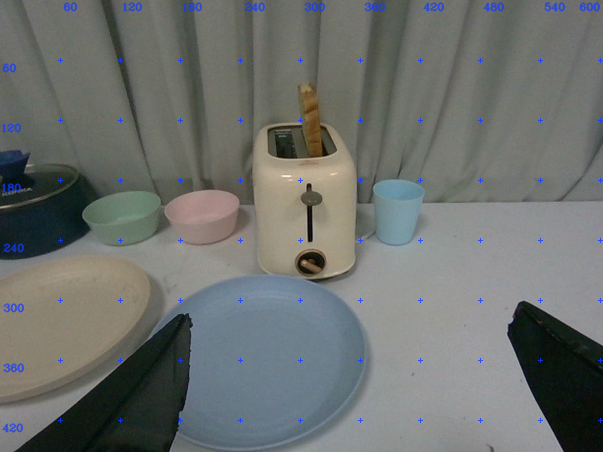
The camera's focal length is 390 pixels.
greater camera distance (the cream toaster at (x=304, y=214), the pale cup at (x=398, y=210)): The pale cup
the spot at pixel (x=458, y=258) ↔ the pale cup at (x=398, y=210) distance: 12 centimetres
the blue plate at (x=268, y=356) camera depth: 42 centimetres
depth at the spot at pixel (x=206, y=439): 33 centimetres
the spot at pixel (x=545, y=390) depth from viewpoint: 9 centimetres
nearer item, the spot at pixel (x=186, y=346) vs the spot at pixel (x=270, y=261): The spot at pixel (x=186, y=346)
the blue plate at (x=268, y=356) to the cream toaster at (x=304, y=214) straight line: 17 centimetres
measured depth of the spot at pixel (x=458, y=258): 58 centimetres
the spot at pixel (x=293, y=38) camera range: 57 centimetres
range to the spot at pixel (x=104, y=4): 57 centimetres
